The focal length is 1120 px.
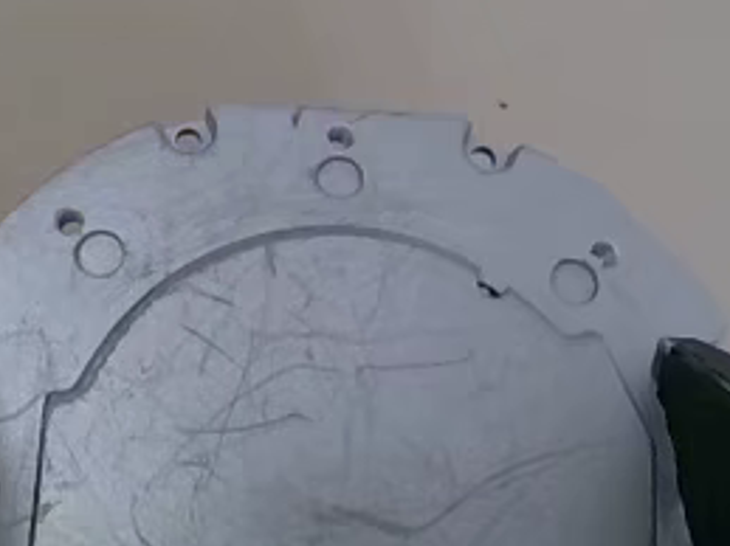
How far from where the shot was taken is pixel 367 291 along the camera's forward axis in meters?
0.105

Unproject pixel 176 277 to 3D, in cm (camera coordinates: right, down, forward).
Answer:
(-1.8, 0.0, 10.3)

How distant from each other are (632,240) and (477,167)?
1.7cm

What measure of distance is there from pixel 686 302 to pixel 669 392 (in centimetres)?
1.3

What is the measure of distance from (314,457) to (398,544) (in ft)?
0.033

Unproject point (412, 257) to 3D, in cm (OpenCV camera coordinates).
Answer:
(0.4, -0.2, 10.8)

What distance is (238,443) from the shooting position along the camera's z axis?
9.8cm

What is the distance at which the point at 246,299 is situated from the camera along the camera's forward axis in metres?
0.103

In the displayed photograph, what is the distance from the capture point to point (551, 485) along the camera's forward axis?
4.01 inches

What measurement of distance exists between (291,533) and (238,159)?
3.7 cm

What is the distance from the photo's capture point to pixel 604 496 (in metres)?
0.103

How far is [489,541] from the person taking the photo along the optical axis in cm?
9.9

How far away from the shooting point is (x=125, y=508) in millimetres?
94

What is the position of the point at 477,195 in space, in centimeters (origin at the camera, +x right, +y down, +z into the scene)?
(1.1, -0.8, 11.3)

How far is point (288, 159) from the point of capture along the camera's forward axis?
0.361 feet

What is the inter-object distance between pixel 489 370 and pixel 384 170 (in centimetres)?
2.2

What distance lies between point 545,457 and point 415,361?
0.014 metres

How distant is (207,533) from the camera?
0.309ft
